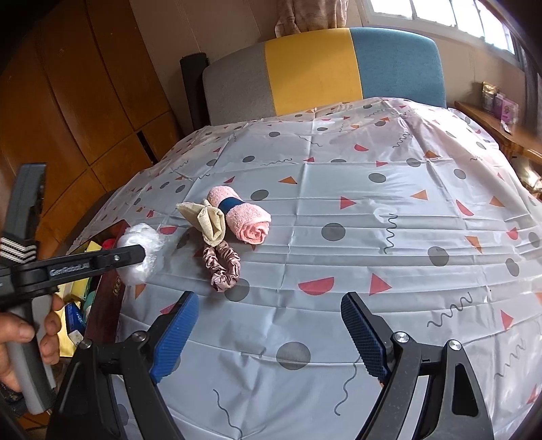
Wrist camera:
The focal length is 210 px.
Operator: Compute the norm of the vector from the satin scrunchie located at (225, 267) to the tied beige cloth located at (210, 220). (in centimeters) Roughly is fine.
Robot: around 6 centimeters
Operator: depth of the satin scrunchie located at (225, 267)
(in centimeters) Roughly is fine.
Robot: around 24 centimeters
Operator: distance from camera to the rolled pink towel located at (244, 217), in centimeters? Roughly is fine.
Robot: around 25 centimeters
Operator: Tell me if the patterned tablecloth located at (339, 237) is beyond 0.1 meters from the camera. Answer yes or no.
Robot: yes
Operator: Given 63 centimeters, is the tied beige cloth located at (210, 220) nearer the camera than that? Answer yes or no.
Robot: yes
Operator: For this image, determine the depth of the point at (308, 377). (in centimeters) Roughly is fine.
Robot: around 15 centimeters
